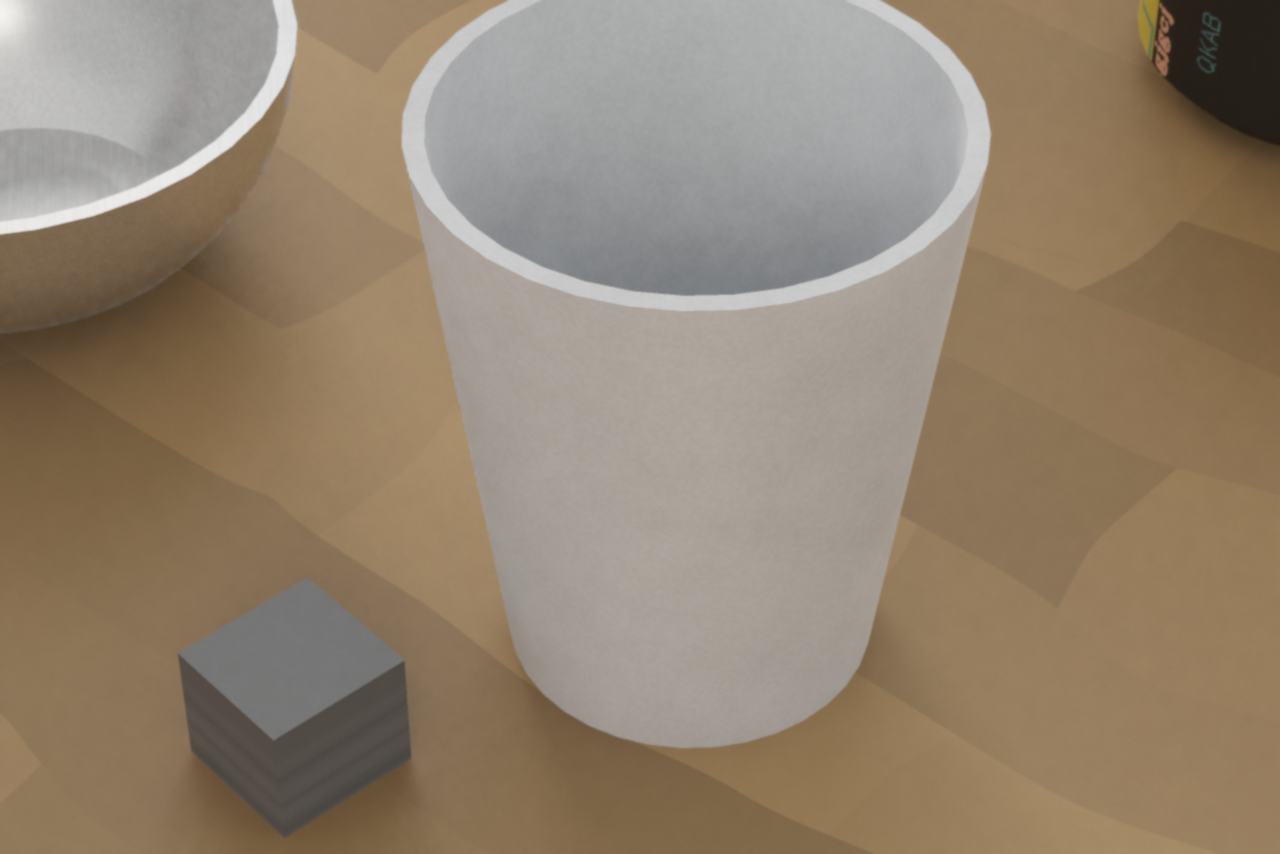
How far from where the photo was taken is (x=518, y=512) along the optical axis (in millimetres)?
456

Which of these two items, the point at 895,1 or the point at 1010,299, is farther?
the point at 895,1

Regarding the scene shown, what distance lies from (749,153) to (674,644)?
0.075 meters

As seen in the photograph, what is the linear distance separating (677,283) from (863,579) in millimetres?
58

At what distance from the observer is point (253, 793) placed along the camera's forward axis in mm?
468

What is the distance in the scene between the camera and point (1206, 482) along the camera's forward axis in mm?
523

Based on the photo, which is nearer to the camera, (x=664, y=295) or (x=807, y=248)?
(x=664, y=295)

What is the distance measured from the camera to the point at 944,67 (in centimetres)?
44.8

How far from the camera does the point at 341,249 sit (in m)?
0.568

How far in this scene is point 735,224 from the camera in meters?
0.488

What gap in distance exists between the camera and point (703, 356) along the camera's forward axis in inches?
16.34

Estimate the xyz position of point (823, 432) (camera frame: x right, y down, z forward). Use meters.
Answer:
(0.024, 0.001, 0.432)

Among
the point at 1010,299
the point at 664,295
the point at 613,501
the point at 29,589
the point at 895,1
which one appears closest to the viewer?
the point at 664,295

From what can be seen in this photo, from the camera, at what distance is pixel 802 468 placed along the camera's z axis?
17.17 inches

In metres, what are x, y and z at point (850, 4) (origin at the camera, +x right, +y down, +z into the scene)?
(0.030, -0.060, 0.460)

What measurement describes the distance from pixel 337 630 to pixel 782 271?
8.7cm

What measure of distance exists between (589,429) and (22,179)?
0.608 feet
